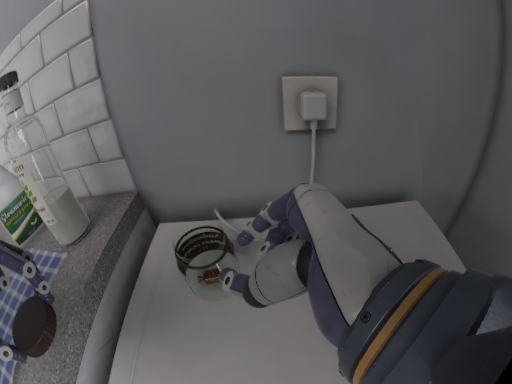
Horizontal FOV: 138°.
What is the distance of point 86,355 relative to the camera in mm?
156

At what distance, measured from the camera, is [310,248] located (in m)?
0.095

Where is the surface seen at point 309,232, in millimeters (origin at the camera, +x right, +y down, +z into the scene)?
(26, 20, 101)

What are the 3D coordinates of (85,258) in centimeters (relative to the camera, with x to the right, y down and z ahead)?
(-26.2, 10.2, 24.2)

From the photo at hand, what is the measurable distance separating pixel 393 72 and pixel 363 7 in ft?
0.380

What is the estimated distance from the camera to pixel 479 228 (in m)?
0.351

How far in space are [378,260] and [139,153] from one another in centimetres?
38.2

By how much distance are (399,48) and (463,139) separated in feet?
0.938

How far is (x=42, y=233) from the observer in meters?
0.289

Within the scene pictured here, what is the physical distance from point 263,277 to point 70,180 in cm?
50.3

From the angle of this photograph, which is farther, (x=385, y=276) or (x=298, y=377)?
(x=298, y=377)

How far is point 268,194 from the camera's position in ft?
1.296

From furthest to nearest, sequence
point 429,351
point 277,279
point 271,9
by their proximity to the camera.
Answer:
point 271,9 → point 277,279 → point 429,351

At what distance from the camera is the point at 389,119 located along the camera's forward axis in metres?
0.305

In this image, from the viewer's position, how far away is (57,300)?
176 millimetres

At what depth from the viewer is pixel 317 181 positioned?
38.0cm

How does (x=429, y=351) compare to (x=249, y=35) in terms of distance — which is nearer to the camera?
(x=429, y=351)

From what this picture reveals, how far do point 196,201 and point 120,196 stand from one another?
0.163 meters

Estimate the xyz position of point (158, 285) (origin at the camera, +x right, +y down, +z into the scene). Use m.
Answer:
(-0.146, 0.140, 0.275)

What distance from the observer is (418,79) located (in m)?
0.256

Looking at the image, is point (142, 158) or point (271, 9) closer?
point (271, 9)

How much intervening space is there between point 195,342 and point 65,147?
43.7cm

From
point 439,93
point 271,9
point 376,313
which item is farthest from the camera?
point 439,93
